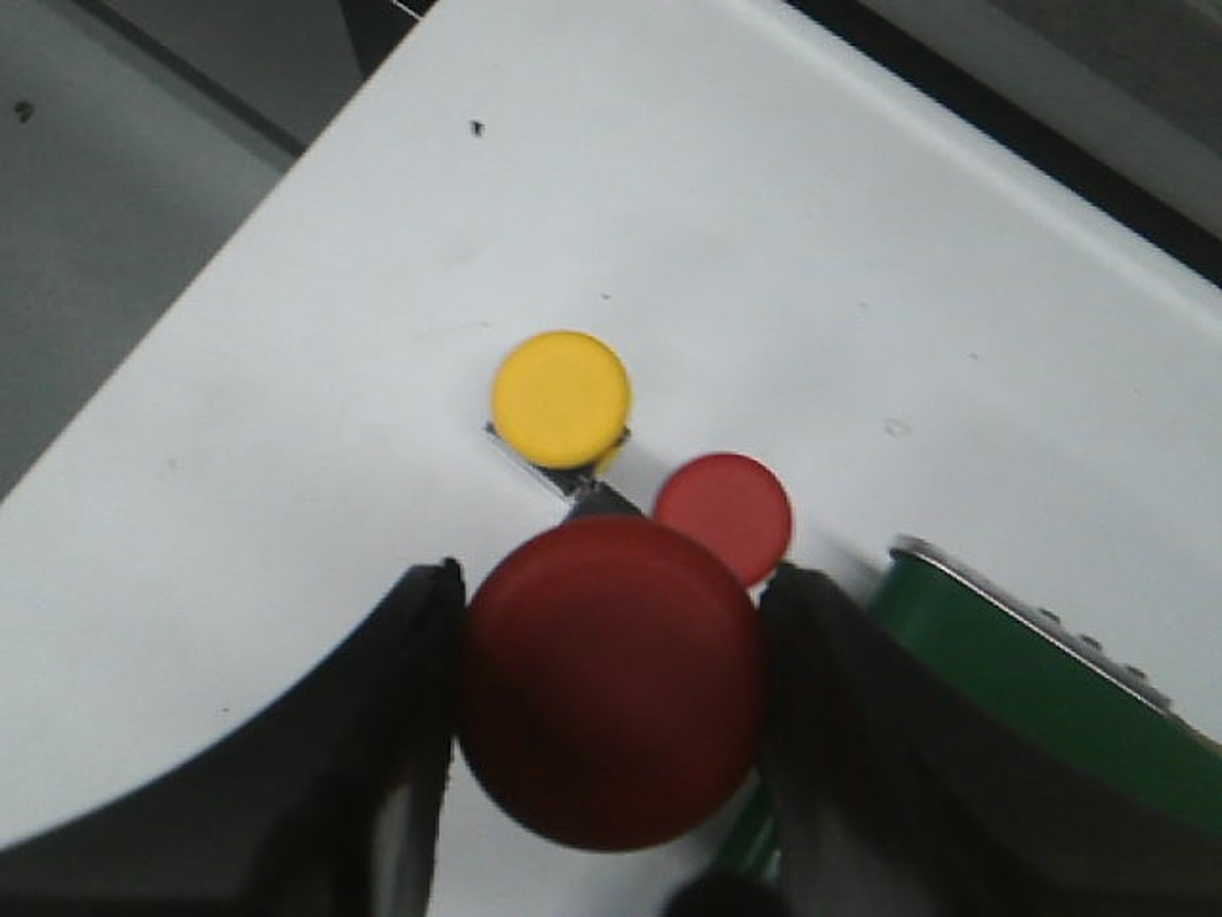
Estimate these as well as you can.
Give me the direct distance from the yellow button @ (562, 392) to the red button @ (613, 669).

14.8 centimetres

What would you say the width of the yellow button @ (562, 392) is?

3.6 centimetres

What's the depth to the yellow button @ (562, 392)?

25.0 centimetres

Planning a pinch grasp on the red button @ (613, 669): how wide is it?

3.5 centimetres

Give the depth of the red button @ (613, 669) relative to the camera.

10.6 centimetres

